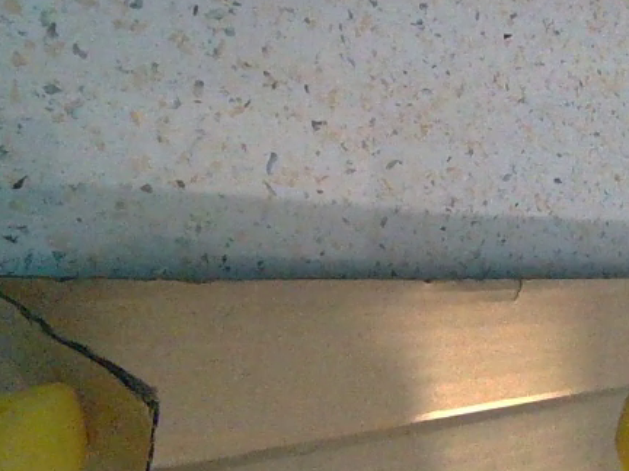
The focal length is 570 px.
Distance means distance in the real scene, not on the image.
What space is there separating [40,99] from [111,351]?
0.199 ft

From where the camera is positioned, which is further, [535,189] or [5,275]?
[535,189]

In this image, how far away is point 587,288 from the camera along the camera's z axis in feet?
0.715

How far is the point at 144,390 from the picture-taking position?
9.0 cm

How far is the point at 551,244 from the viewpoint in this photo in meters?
0.220

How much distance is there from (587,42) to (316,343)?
0.164 m

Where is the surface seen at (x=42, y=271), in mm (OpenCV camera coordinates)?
(-63, 8, 135)

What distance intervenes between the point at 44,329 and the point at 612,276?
0.737 feet

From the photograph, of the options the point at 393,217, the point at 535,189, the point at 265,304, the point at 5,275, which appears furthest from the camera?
the point at 535,189

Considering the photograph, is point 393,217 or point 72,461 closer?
point 72,461

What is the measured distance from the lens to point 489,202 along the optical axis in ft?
0.662

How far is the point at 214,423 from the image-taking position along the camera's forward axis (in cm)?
15.4

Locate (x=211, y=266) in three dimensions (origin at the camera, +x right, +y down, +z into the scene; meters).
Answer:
(-0.027, 0.008, 0.154)

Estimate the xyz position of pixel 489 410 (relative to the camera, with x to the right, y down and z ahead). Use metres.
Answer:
(0.064, 0.064, 0.205)

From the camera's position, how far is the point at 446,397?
19.3cm

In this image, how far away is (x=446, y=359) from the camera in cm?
18.9

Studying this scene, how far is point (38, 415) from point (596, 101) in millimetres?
226

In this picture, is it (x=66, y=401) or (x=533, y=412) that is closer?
(x=66, y=401)

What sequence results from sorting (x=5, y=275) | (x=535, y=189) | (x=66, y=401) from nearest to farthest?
(x=66, y=401)
(x=5, y=275)
(x=535, y=189)

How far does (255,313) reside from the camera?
15.3 centimetres

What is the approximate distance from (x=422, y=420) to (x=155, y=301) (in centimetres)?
10.1

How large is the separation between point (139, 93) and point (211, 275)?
5.1cm

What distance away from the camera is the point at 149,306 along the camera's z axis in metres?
0.139
